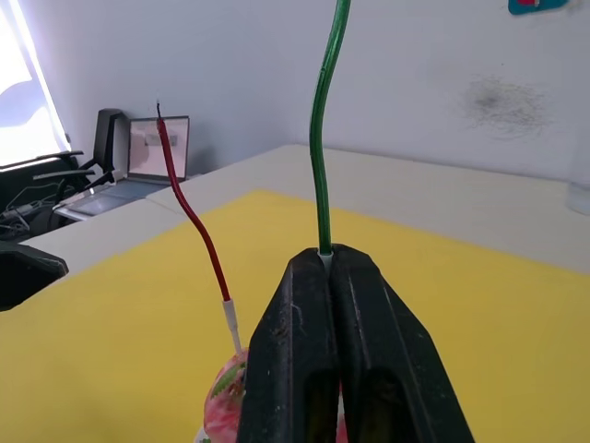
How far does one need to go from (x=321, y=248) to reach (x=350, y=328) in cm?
3.1

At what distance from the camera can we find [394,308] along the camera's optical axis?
7.0cm

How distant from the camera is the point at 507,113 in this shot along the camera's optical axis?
55.3 cm

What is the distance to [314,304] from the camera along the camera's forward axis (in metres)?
0.068

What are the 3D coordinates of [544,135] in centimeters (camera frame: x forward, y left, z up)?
(52.9, -37.0, 12.6)

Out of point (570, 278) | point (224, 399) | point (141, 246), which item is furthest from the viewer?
point (141, 246)

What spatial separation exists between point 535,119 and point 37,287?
0.626 meters

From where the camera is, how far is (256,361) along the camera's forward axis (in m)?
0.062

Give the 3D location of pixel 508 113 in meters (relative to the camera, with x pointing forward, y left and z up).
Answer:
(0.552, -0.329, 0.164)

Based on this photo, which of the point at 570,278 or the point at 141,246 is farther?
the point at 141,246

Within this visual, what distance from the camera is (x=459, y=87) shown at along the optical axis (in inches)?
23.16

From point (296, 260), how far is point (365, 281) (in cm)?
1.7

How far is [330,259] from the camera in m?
0.089

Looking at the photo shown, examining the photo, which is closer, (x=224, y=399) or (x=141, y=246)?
(x=224, y=399)

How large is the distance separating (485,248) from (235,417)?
1.071 ft

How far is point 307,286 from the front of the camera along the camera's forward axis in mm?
73

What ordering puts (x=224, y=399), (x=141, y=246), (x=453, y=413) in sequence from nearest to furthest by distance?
(x=453, y=413) < (x=224, y=399) < (x=141, y=246)

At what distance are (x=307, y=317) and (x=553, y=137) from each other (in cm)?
60.8

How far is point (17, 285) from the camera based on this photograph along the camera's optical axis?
152 millimetres

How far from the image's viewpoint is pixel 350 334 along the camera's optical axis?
6.5 centimetres

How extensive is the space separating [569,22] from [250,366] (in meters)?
0.612

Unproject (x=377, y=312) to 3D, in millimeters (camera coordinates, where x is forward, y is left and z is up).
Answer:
(67, -15, -17)
